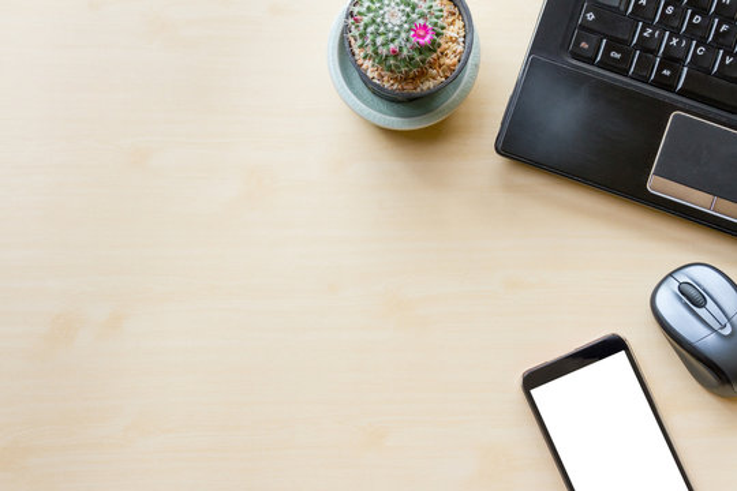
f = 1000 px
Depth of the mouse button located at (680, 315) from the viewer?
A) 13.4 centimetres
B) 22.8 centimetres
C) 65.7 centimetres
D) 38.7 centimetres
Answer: C)
